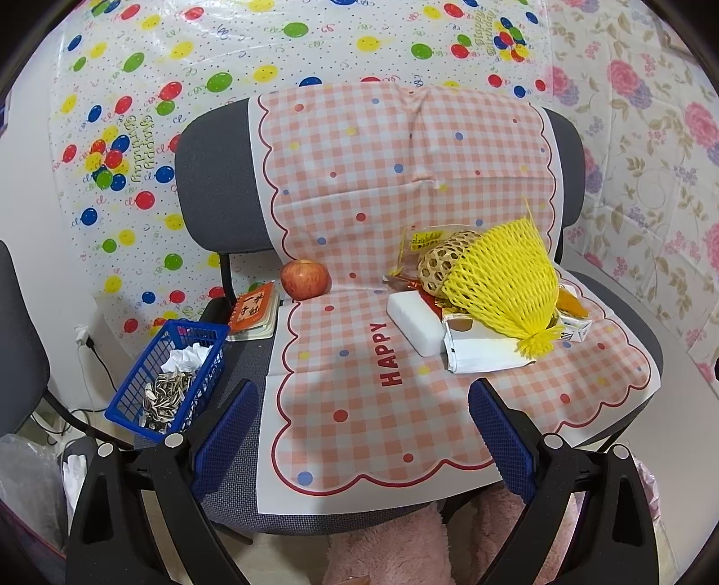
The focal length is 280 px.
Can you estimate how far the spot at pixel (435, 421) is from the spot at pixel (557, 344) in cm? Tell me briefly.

Best guess: 22.8 centimeters.

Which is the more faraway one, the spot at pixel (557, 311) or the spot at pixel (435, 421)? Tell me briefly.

The spot at pixel (557, 311), by depth.

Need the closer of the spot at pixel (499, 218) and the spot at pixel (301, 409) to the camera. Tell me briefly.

Looks like the spot at pixel (301, 409).

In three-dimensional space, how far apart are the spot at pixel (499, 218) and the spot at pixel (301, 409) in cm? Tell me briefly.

That's roughly 46.6 centimeters.

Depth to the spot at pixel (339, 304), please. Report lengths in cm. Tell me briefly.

Depth: 44.2 centimeters.

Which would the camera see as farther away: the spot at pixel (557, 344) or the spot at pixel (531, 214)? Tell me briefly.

The spot at pixel (531, 214) is the more distant one.

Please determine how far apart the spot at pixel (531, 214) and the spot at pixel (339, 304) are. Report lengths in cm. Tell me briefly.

About 41.8 centimeters, straight-line.

